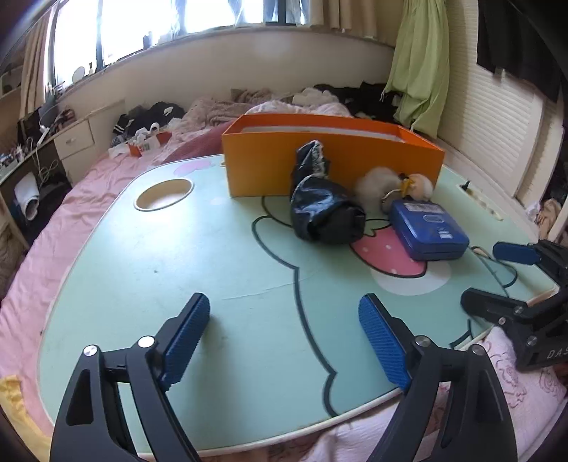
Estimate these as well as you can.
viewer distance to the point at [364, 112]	104 cm
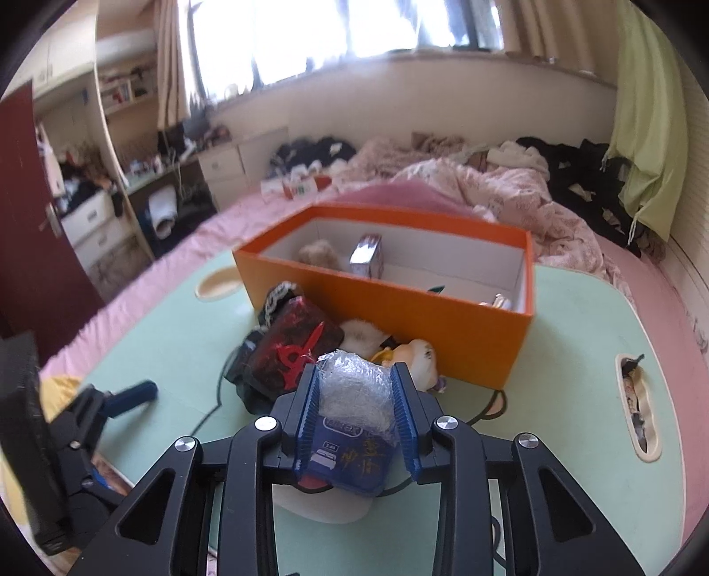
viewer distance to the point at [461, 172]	58 cm
